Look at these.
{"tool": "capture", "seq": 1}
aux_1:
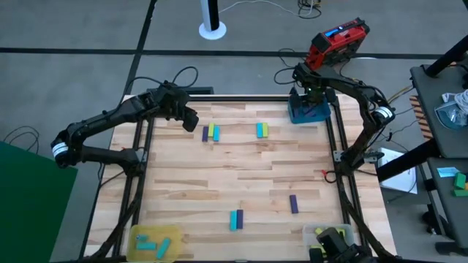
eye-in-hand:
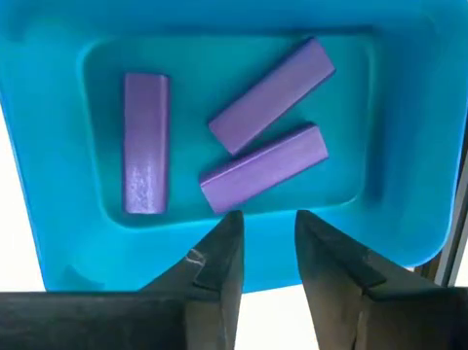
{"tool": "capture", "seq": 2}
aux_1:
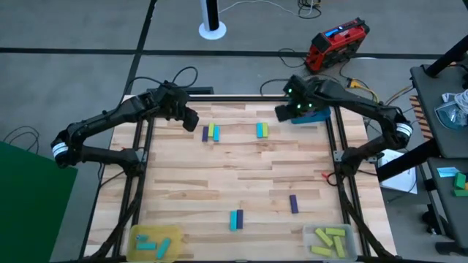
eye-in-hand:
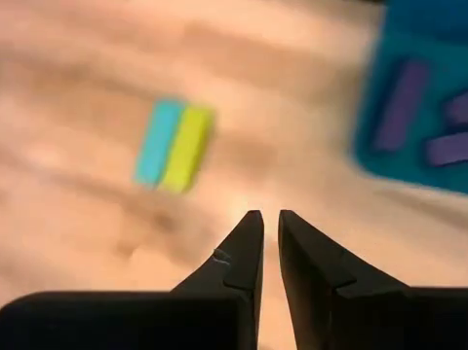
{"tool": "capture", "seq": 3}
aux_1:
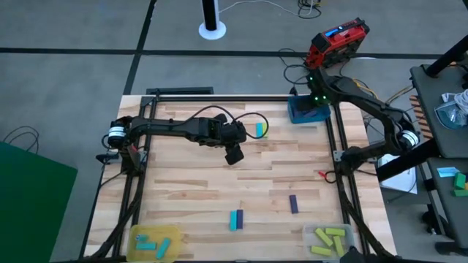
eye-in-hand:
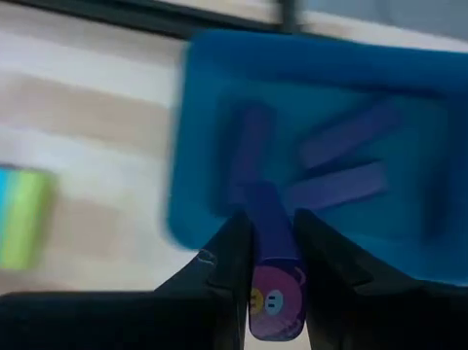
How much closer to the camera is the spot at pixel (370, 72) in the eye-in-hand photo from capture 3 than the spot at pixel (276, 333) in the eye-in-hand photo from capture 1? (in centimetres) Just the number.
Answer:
3.5
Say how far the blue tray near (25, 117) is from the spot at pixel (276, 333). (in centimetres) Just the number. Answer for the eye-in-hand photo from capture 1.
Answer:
21.4
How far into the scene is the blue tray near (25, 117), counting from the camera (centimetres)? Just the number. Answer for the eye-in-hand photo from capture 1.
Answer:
11.7
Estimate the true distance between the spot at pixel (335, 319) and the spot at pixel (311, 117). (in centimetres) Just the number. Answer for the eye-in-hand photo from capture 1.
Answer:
14.2
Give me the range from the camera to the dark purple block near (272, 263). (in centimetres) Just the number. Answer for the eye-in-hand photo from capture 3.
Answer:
7.5
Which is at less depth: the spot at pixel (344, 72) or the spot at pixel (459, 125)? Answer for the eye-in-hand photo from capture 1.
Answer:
spot at pixel (459, 125)
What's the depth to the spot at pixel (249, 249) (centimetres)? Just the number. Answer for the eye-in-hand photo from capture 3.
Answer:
7.9
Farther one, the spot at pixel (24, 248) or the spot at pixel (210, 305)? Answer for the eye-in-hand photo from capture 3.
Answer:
spot at pixel (24, 248)
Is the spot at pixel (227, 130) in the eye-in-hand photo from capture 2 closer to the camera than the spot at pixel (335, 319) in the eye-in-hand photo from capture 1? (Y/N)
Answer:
N
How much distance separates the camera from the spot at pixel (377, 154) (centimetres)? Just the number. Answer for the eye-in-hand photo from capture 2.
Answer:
26.1
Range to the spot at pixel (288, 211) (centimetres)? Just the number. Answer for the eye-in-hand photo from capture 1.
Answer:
21.0
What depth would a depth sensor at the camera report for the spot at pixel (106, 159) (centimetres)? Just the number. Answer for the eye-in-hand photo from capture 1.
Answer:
18.2
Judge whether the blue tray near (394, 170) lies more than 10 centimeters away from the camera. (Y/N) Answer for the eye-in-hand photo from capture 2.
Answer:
Y
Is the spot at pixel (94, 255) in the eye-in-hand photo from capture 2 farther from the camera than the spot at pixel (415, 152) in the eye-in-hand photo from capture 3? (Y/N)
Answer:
Y
